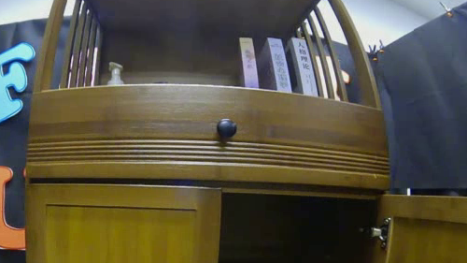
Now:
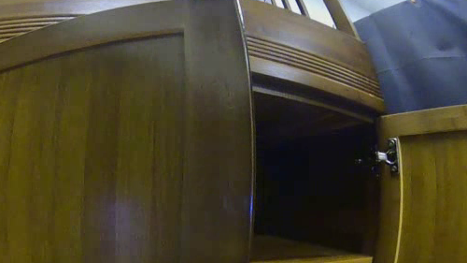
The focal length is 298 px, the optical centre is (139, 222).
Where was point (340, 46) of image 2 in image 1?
[351, 126]
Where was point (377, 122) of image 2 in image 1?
[379, 199]
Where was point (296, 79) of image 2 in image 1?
[296, 179]
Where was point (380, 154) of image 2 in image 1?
[375, 230]
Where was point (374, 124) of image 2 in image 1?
[376, 200]
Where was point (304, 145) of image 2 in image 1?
[327, 202]
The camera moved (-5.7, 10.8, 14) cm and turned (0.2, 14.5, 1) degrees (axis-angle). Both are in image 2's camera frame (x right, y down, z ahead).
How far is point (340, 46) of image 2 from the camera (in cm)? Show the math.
In image 1: (351, 126)
Lens distortion: too large to triangulate
Estimated depth ~ 27.1 cm
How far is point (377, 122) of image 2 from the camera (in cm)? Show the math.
In image 1: (379, 199)
Lens distortion: too large to triangulate
Estimated depth ~ 28.2 cm
